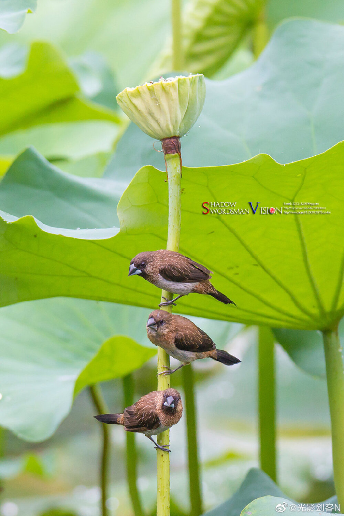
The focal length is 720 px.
[INFO] length of the brown bird @ <175, 275>: 10.7 cm
[INFO] the lotus seed pod @ <165, 105> real width: 7.6 cm
[INFO] estimated 3D distance, the lotus seed pod @ <165, 105> to the brown bird @ <175, 275>: 15.9 cm
